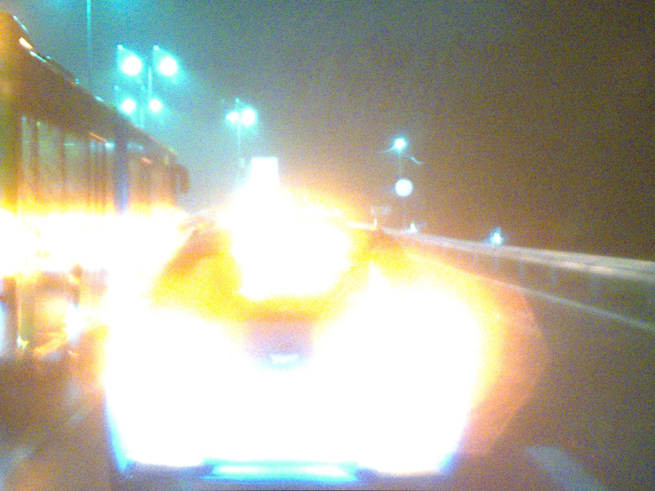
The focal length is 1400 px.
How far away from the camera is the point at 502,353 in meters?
15.7

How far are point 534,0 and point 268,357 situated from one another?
28797mm

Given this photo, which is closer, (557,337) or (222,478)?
(222,478)

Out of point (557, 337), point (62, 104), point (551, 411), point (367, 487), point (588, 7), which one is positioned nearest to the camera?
point (367, 487)

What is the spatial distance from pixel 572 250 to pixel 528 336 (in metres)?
25.9

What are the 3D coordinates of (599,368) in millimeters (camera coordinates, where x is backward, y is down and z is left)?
(-14714, 1283, -2839)

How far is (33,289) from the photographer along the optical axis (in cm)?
1081

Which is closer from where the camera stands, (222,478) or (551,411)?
(222,478)

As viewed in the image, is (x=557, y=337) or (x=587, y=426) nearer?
(x=587, y=426)

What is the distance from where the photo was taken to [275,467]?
6.13 m

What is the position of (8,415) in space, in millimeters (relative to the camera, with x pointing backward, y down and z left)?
(-10640, 1282, 2428)

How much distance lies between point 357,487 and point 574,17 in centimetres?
2875

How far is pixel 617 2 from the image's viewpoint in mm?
31506

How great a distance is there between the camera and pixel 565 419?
10.9m

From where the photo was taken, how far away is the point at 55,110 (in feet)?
34.5

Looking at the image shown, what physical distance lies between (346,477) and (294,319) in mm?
731

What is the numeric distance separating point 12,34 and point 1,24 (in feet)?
0.37

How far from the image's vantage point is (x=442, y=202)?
67.3 metres

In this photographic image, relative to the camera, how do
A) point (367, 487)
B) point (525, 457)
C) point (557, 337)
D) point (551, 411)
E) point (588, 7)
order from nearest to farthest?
1. point (367, 487)
2. point (525, 457)
3. point (551, 411)
4. point (557, 337)
5. point (588, 7)

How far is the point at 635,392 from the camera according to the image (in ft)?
41.7

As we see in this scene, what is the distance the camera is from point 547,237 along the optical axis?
52246 mm

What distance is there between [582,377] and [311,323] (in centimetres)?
783

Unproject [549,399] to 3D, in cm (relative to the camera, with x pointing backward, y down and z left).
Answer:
(-1203, 131, -190)
